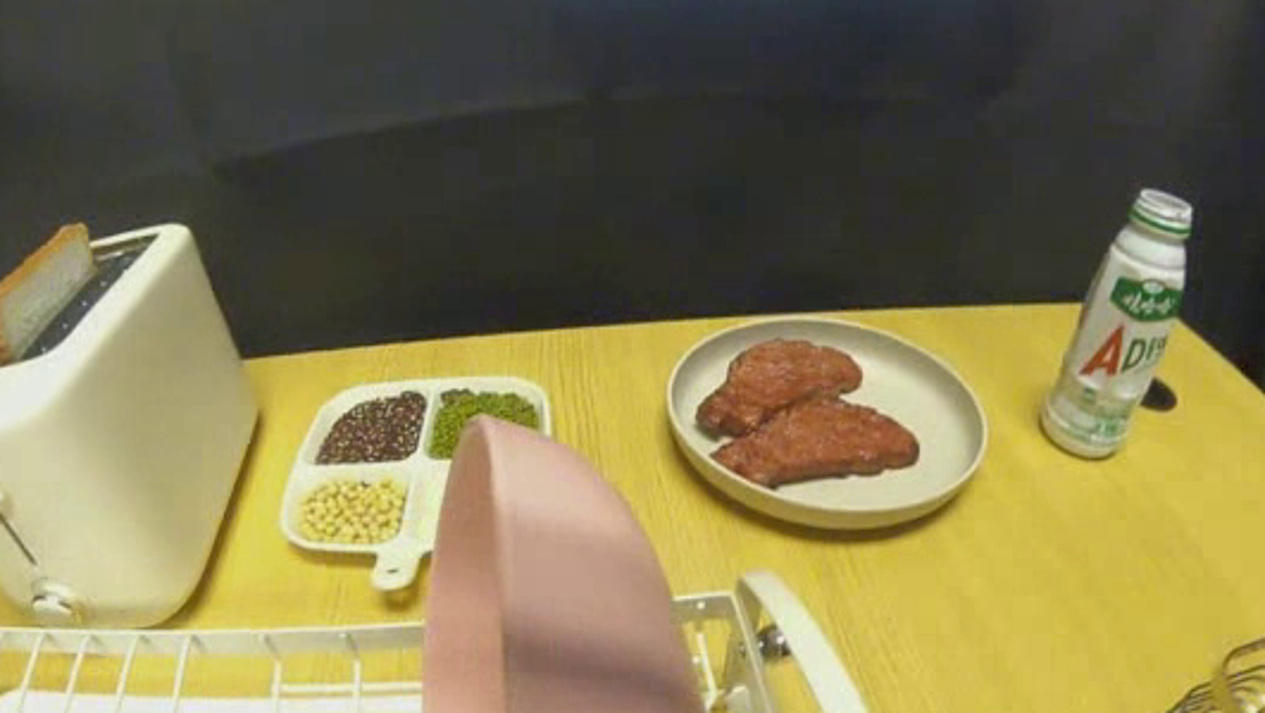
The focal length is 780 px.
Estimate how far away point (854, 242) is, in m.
0.632
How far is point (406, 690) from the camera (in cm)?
31.8
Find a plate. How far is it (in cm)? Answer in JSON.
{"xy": [911, 392], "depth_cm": 51.0}
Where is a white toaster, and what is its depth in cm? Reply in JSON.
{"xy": [75, 444], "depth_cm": 27.0}
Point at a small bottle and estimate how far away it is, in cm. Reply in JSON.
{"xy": [1135, 296], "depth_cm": 38.5}
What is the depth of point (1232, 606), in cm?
34.6
